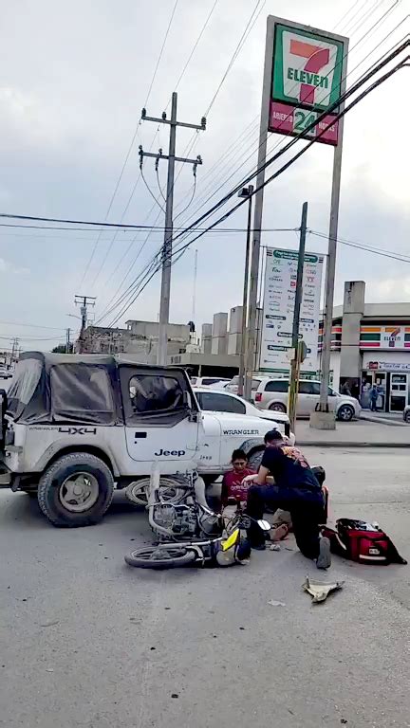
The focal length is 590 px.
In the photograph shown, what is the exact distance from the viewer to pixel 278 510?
6.74m

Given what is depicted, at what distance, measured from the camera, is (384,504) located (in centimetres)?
845

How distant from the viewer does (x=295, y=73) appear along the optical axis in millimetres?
19250

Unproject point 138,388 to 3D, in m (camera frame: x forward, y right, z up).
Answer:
(7.13, -0.81, -0.29)

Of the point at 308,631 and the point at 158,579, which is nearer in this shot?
the point at 308,631

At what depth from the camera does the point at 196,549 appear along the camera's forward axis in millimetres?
5375

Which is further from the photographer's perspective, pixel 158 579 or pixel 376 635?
pixel 158 579

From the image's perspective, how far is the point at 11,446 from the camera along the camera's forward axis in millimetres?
6684

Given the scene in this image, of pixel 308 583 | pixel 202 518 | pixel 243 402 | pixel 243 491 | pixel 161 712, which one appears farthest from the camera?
pixel 243 402

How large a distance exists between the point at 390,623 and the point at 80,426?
3.88 m

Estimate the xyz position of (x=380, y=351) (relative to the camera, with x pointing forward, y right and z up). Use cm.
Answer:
(3130, 929, 68)

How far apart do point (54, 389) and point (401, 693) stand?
15.7 ft

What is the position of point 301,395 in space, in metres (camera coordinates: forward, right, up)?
(23.91, 3.91, -1.29)

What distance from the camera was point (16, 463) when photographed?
6.48 meters

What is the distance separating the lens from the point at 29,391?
6902 millimetres

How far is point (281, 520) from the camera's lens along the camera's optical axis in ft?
21.7

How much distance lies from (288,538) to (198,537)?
1.21 metres

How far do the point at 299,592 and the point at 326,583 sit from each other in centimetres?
28

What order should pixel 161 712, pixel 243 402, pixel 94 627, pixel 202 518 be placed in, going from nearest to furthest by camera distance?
pixel 161 712
pixel 94 627
pixel 202 518
pixel 243 402

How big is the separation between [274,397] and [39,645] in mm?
19613

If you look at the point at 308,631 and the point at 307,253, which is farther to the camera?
the point at 307,253

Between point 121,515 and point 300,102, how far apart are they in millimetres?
15618

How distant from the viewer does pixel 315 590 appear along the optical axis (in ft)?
15.9
